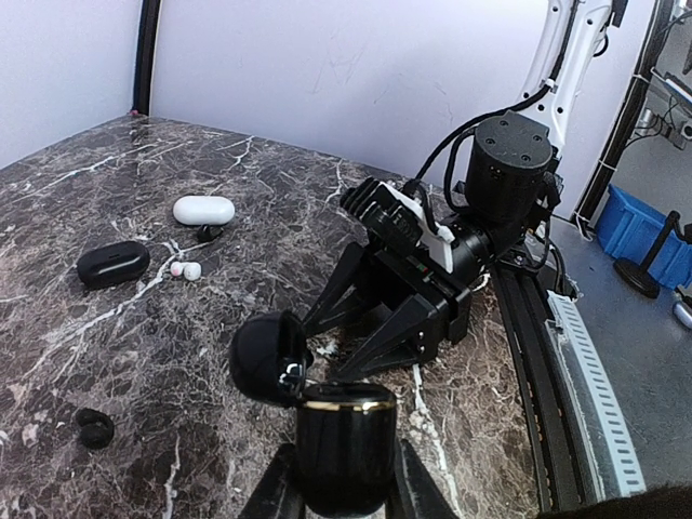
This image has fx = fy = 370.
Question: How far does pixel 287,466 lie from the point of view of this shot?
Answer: 7.4 centimetres

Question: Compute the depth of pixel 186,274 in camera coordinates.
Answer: 29.8 centimetres

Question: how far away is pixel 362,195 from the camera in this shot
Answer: 20.2 centimetres

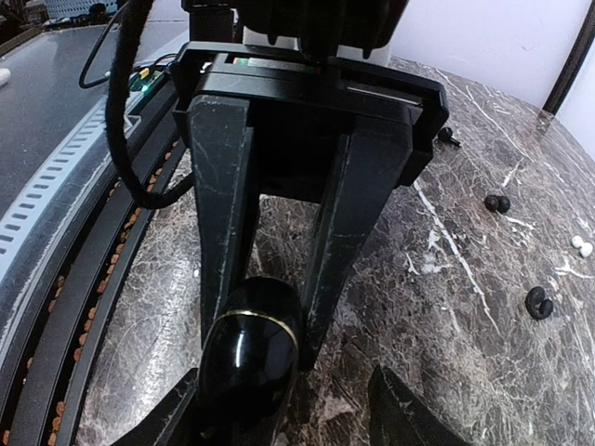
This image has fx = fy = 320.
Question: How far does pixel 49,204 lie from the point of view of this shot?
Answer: 19.3 centimetres

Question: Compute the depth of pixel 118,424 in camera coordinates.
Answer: 11.7 centimetres

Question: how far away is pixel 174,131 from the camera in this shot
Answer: 27.2 centimetres

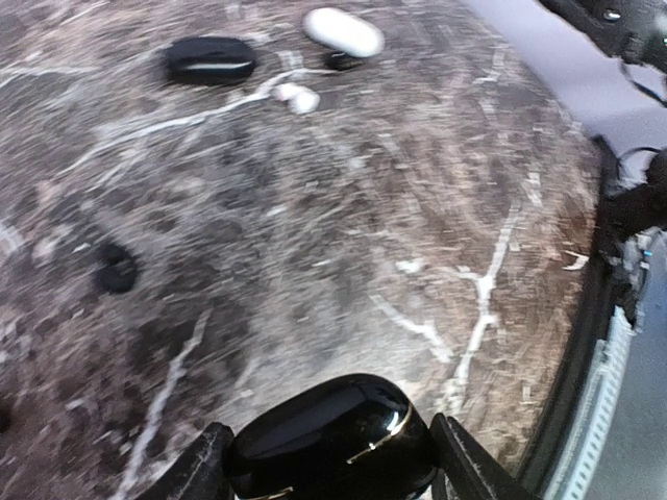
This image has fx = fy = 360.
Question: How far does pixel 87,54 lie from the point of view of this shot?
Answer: 19.3 centimetres

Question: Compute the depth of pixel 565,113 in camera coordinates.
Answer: 43.7 centimetres

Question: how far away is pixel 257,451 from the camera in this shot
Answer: 8.2 centimetres

